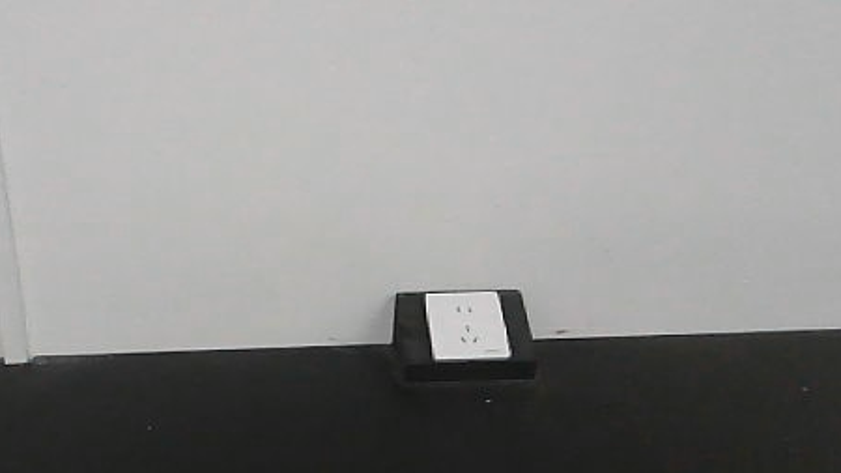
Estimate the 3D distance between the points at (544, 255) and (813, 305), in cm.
35.1
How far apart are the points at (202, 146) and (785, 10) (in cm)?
62.8
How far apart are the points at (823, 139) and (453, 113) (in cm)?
42.0
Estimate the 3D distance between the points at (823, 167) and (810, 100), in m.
0.08
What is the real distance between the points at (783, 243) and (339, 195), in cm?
53.1
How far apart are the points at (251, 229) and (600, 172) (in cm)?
39.4
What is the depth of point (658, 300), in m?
1.10
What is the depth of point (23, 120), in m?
0.95
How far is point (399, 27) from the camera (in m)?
0.94
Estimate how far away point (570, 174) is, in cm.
101.9
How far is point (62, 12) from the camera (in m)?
0.91
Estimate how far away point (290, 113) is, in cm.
96.8
